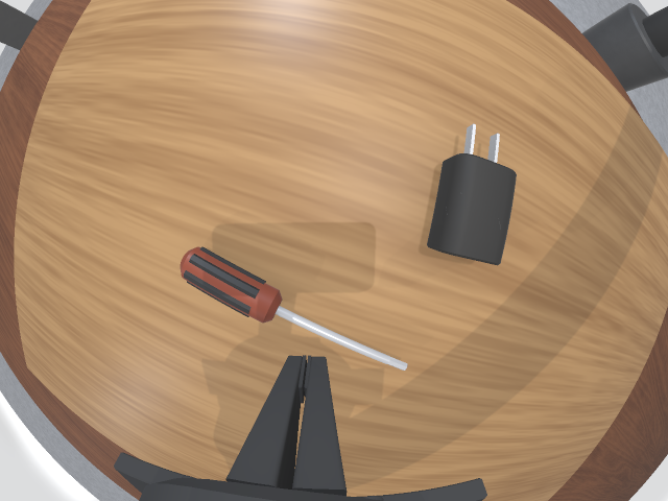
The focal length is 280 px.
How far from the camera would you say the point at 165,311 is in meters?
0.128

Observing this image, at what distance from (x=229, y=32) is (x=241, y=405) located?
20.8 centimetres

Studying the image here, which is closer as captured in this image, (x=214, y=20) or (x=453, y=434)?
(x=214, y=20)

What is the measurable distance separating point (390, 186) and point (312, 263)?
0.163 ft

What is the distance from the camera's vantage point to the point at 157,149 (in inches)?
4.60

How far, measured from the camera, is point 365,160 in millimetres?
118

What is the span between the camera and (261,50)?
110 millimetres

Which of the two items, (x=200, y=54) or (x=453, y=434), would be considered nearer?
(x=200, y=54)

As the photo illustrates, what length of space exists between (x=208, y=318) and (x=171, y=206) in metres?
0.060

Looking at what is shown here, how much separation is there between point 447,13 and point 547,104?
0.258ft

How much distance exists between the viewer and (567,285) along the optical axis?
0.412 feet

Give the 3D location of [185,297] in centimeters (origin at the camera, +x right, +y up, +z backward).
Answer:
(-7.7, -2.5, -12.7)

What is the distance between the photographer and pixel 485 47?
108 millimetres

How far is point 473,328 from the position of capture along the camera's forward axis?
12.8cm

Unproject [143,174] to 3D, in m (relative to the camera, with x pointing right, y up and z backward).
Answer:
(-0.101, 0.040, -0.119)

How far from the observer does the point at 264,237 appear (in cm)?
12.3
